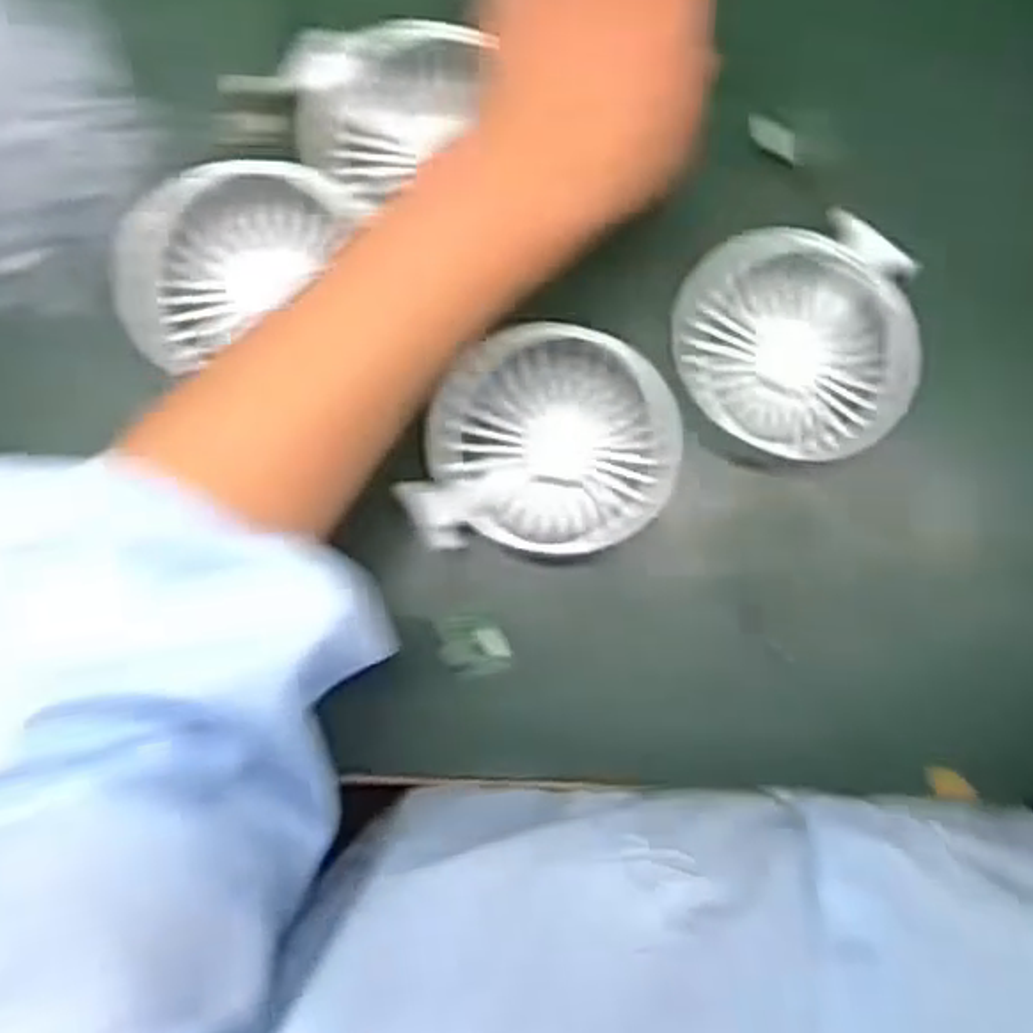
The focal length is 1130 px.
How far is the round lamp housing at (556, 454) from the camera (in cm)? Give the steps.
Opposite edges: (393, 487), (675, 487)
Actual size ≈ 11.4 cm
Apparent size = 675 − 393 = 282 px
Depth = focal length × actual size ÷ apparent size = 1130 × 11.4 ÷ 282 = 45.7 cm
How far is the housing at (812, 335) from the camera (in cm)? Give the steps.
Opposite edges: (831, 210), (831, 463)
Actual size ≈ 10.5 cm
Apparent size = 463 − 210 = 253 px
Depth = focal length × actual size ÷ apparent size = 1130 × 10.5 ÷ 253 = 46.9 cm
